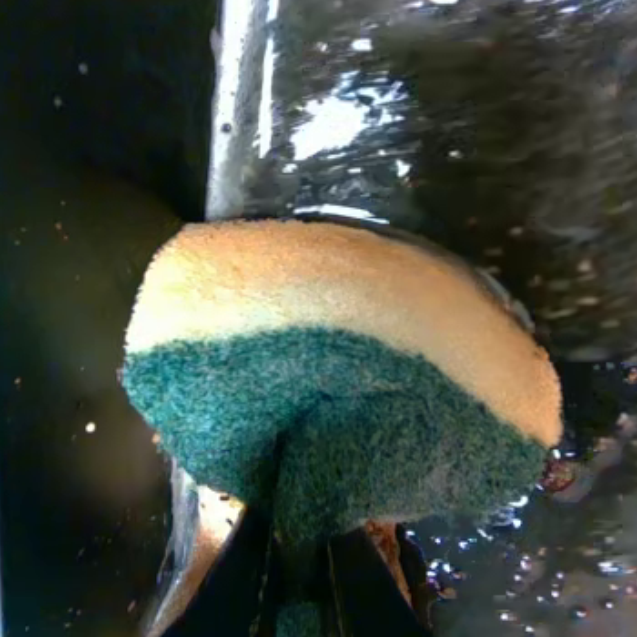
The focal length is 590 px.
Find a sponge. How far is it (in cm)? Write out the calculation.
Position in the image: (339, 377)
Edges: (128, 395), (557, 377)
Size in the image = √((557 − 128)² + (395 − 377)²) = 429 px
Physical size ≈ 5.9 cm
Depth = focal length × physical size / size in the image = 590 × 5.9 / 429 = 8.1 cm
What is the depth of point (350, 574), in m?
0.067
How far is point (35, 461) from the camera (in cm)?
6.8
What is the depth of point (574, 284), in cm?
8.2
